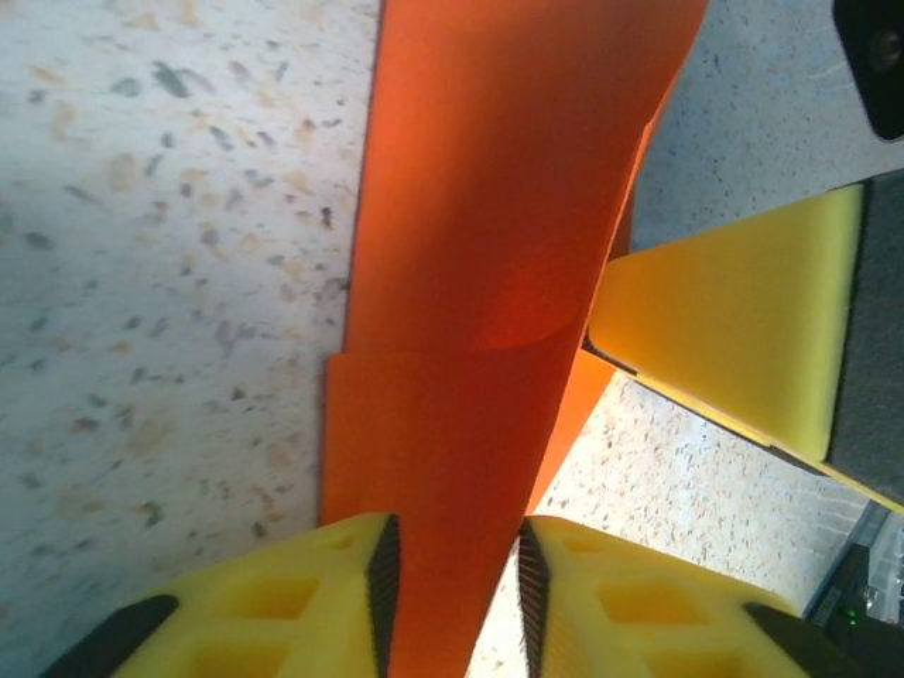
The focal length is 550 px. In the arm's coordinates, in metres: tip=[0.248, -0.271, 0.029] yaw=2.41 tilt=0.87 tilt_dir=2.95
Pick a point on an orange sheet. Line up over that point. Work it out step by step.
Orange sheet: at (516, 106)
Spot straight below the gripper: (422, 524)
Gap right in the picture ≈ 0.023 m
Gap up in the picture ≈ 0.079 m
Picture right, in the arm's axes = (cos(yaw), sin(yaw)) = (cos(2.41), sin(2.41)) = (-0.744, 0.668)
Picture up, in the arm's axes = (-sin(yaw), cos(yaw)) = (-0.668, -0.744)
Move = gap right · picture right + gap up · picture up = 0.023 · (-0.744, 0.668) + 0.079 · (-0.668, -0.744) = (-0.070, -0.043) m
Target = tip + move = (0.248, -0.271) + (-0.070, -0.043) = (0.178, -0.314) m
Length of the move = √((-0.070)² + (-0.043)²) = 0.082 m
Lined up already (within 0.02 m)? 0.082 ≥ 0.02, so no
